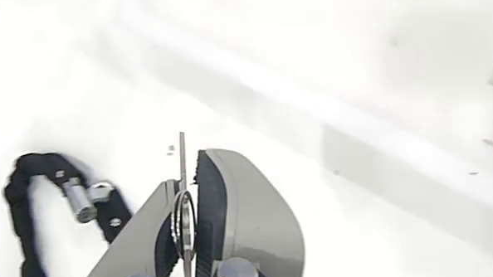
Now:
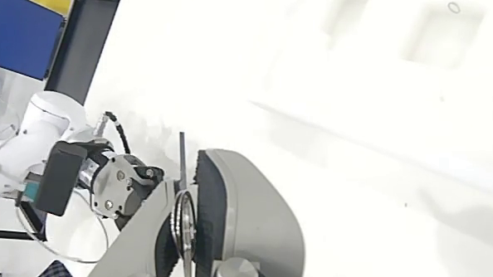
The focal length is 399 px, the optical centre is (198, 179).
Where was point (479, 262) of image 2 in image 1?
[420, 245]
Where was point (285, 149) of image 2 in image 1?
[181, 89]
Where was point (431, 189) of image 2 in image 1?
[368, 154]
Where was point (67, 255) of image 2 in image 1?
out of view
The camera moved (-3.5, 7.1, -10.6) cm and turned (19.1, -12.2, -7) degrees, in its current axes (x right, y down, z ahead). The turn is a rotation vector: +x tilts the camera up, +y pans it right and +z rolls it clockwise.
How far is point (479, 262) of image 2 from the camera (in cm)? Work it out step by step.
In image 1: (420, 245)
Lens distortion: too large to triangulate
Estimated depth ~ 28.7 cm
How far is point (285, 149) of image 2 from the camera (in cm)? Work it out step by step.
In image 1: (181, 89)
Lens distortion: small
Without the rotation = (181, 89) rotated by (-19.1, 12.2, 7) degrees = (270, 227)
Disparity in y = 227 - 149 = 78 px
Pixels from centre = 227 - 179 = 48 px
Depth = (focal length * move down - pixels from centre * move ahead) / disparity = (399 * 7.1 - 48 * (-10.6)) / 78 = (2832.9 - (-508.8)) / 78 = 3341.7 / 78 = 42.8 cm
